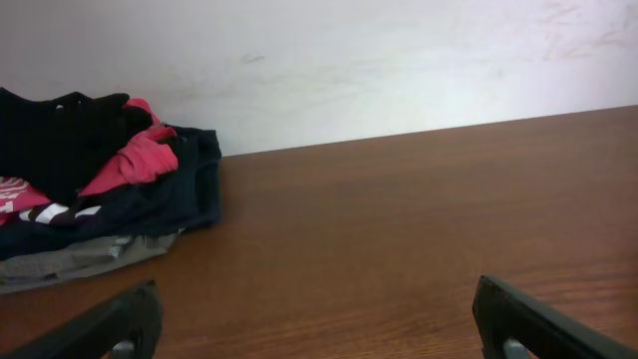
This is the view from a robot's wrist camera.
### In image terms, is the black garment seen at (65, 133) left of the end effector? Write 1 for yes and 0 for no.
1

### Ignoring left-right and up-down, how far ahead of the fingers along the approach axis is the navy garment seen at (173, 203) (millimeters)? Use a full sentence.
Only counting the approach direction, the navy garment seen at (173, 203) is forward of the fingertip plane by 255 mm.

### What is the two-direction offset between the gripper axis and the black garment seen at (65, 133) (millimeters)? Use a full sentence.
To line the gripper up with the black garment seen at (65, 133) in its own frame, it should move 290 mm left and 40 mm down.

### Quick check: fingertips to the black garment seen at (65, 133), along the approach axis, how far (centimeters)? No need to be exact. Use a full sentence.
The fingertips would draw even with the black garment seen at (65, 133) after a forward move of 28 cm.

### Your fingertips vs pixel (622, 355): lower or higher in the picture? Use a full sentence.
In the picture, the fingertips appear higher than pixel (622, 355).

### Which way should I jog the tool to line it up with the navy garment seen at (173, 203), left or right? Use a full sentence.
To bring the tool in line with the navy garment seen at (173, 203), nudge it left.

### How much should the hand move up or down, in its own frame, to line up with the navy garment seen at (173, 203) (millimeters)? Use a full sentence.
The up/down offset of the navy garment seen at (173, 203) from the tool axis, in the end effector's frame, is 119 mm down.

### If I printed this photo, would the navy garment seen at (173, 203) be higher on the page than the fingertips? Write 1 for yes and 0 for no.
1.

